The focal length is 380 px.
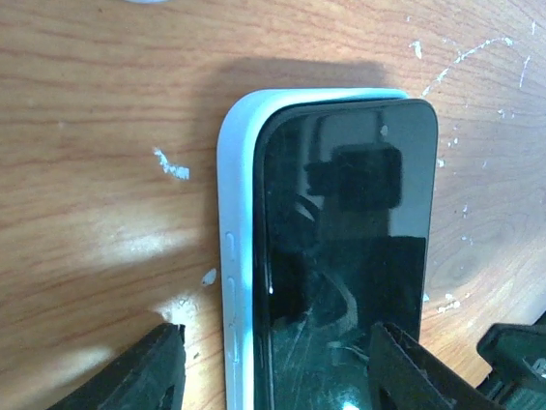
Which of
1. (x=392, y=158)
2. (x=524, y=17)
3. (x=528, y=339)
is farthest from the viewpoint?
(x=524, y=17)

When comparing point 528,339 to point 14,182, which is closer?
point 14,182

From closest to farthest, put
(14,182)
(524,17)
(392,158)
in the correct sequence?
(14,182) → (392,158) → (524,17)

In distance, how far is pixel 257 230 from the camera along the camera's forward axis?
0.088 metres

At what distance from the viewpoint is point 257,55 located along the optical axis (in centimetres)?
9.4

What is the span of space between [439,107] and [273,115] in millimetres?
107

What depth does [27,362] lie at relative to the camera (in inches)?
2.91

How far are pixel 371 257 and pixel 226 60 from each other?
69 millimetres

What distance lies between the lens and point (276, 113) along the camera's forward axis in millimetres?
84

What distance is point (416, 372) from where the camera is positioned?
0.213ft

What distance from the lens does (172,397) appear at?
3.34 inches

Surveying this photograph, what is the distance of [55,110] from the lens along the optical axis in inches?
2.66

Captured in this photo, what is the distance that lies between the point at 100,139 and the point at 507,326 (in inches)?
6.13

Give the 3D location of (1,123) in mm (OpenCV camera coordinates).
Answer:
(-46, -14, 63)

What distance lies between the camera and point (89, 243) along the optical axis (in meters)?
0.077

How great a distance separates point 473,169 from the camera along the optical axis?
20.2cm

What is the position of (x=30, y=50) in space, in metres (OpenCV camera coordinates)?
(-0.041, -0.026, 0.063)

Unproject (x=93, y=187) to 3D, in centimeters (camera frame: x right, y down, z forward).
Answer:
(-3.6, -0.4, 7.5)

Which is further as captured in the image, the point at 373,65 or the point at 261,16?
the point at 373,65

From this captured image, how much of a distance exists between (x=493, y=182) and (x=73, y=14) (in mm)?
233

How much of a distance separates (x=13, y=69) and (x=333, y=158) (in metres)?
0.068

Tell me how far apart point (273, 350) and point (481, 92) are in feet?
0.543

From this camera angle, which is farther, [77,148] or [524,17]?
[524,17]
